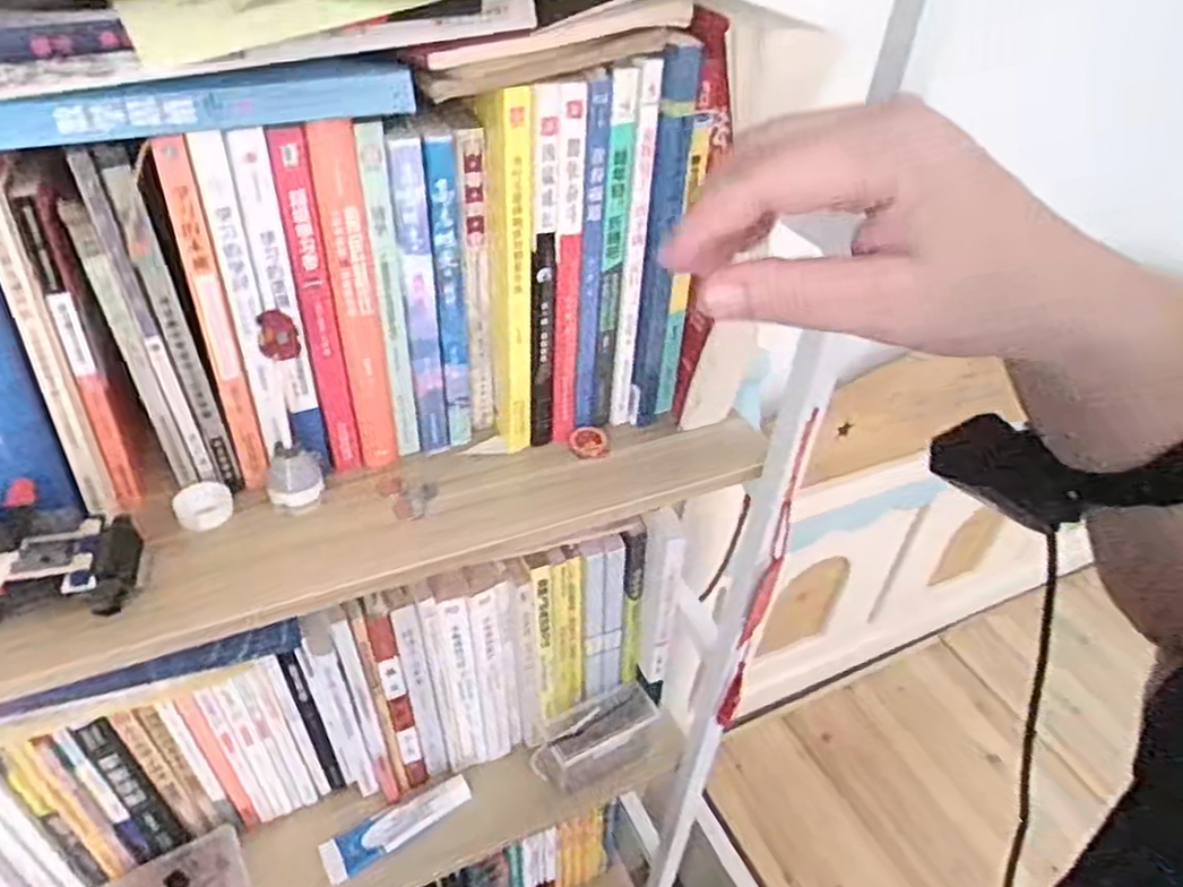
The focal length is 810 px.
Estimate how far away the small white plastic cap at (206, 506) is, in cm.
46.4
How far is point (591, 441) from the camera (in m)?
0.54
